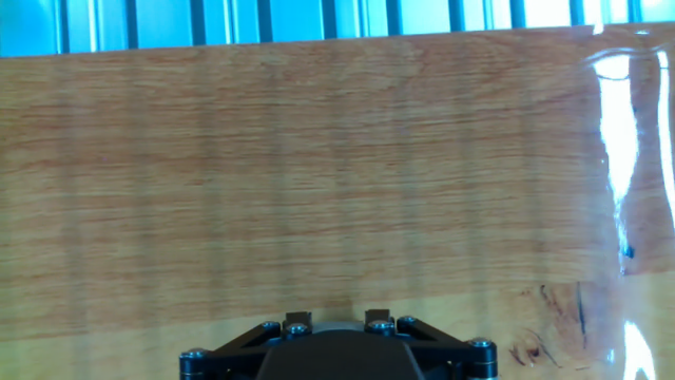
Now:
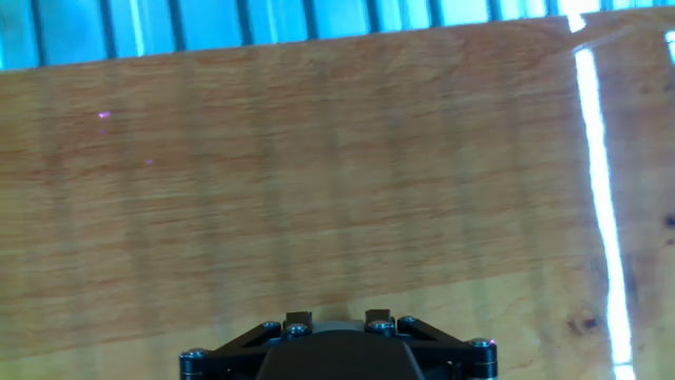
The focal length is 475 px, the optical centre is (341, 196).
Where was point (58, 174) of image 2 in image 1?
[3, 165]
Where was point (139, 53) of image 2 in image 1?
[91, 50]
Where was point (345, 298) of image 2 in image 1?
[281, 306]
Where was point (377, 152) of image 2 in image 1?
[323, 160]
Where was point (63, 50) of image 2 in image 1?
[16, 43]
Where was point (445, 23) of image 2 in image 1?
[404, 32]
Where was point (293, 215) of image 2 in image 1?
[234, 220]
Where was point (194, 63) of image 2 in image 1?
[144, 61]
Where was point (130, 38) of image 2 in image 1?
[84, 36]
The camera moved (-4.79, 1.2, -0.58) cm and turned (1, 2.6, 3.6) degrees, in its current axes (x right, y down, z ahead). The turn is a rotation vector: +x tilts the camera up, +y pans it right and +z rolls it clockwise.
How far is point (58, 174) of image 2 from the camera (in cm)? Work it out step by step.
Match in image 1: (3, 165)
Lens distortion: small
Without the rotation = (3, 165) rotated by (-1, -2.6, -3.6) degrees = (-31, 195)
Disparity in x = -31 − 58 = -89 px
Pixels from centre = -31 − 341 = -372 px
Depth = (focal length × move right − pixels from centre × move ahead) ÷ disparity = (475 × (-4.79) − (-372) × (-0.58)) ÷ (-89) = (-2275.25 − 215.76) ÷ (-89) = -2491.01 ÷ (-89) = 28.0 cm
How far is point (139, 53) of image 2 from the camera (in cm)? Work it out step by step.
Match in image 1: (91, 50)
Lens distortion: small
Without the rotation = (91, 50) rotated by (-1, -2.6, -3.6) degrees = (55, 72)
Disparity in x = 55 − 139 = -84 px
Pixels from centre = 55 − 341 = -286 px
Depth = (focal length × move right − pixels from centre × move ahead) ÷ disparity = (475 × (-4.79) − (-286) × (-0.58)) ÷ (-84) = (-2275.25 − 165.88) ÷ (-84) = -2441.13 ÷ (-84) = 29.1 cm
